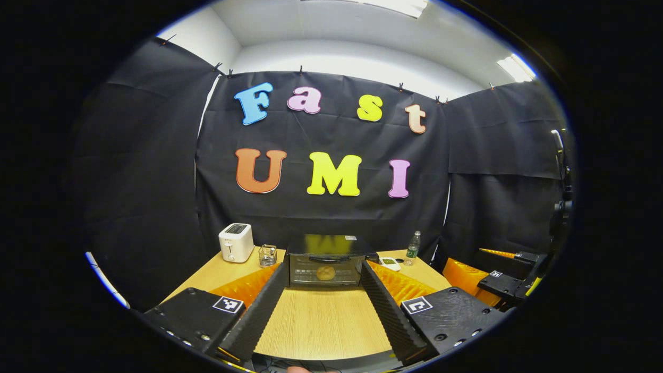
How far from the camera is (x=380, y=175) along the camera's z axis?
1068 millimetres

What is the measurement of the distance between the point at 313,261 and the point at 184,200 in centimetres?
79.5

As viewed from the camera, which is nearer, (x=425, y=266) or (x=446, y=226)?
(x=425, y=266)

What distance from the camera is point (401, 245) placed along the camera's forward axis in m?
1.050

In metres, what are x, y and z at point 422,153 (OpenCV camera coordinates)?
(0.630, -0.262, 1.037)

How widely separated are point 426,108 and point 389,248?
122.4 centimetres

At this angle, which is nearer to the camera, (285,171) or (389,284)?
(389,284)

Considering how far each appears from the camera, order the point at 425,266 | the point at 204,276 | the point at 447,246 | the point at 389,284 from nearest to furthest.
the point at 389,284 < the point at 204,276 < the point at 425,266 < the point at 447,246

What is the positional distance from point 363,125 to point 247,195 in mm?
873

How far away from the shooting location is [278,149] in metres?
0.960

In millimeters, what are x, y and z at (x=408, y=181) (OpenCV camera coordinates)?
(515, -42, 1057)

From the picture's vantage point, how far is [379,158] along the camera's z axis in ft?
3.481

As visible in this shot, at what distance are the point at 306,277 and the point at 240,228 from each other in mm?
420

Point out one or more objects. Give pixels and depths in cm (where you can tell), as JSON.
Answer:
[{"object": "plastic bottle", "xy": [413, 245], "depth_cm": 69.5}, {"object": "glass cup", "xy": [267, 255]}, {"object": "wooden table", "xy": [321, 326]}, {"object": "white toaster", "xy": [236, 242], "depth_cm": 59.1}]

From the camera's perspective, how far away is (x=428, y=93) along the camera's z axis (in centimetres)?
104.2

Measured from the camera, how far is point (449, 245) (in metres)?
0.912

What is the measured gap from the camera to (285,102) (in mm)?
942

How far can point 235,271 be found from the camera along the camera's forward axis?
527mm
